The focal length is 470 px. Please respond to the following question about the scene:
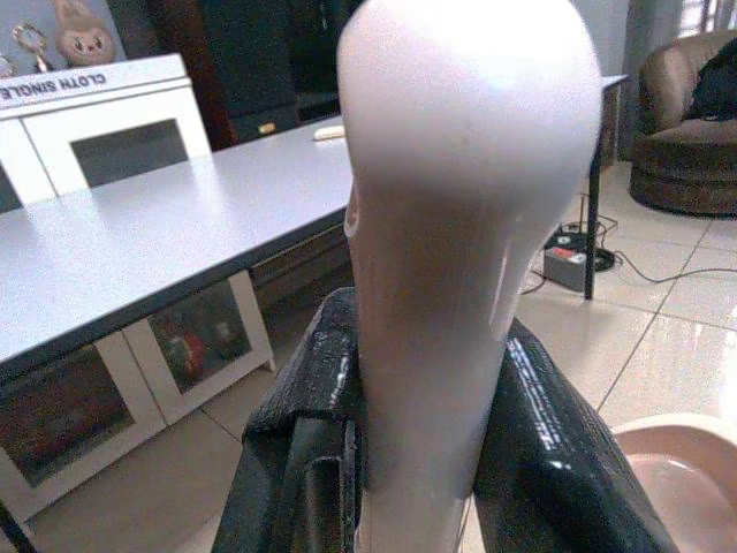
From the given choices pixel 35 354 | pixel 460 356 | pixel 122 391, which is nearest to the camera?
pixel 460 356

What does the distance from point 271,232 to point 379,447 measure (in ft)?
1.482

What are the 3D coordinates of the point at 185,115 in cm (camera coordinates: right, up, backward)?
(-41.8, 35.7, -104.5)

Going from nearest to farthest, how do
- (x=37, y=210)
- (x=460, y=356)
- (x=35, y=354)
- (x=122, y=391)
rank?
1. (x=460, y=356)
2. (x=35, y=354)
3. (x=37, y=210)
4. (x=122, y=391)

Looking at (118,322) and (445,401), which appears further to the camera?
(118,322)

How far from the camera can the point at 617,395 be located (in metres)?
1.029

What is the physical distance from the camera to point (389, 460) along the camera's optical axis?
0.072m

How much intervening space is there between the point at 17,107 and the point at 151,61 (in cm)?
26.3

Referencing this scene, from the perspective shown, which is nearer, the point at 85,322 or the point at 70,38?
the point at 85,322

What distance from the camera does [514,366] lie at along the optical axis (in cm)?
6.8

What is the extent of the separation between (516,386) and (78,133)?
1.085m

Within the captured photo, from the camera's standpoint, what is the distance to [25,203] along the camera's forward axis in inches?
34.88

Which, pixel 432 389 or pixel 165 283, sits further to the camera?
pixel 165 283

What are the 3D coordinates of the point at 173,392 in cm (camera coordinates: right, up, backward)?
(-48.8, -28.8, -114.3)

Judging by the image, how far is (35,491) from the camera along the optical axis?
0.961 m

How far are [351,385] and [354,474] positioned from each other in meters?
0.012

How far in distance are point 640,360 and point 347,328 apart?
1.246 m

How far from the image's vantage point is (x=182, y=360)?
45.81 inches

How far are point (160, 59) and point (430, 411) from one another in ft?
3.713

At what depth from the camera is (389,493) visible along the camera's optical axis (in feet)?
0.255

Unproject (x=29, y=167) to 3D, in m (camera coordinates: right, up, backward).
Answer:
(-0.651, 0.204, -0.882)

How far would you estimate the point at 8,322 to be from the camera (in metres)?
0.403

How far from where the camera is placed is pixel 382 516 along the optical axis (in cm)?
8.3
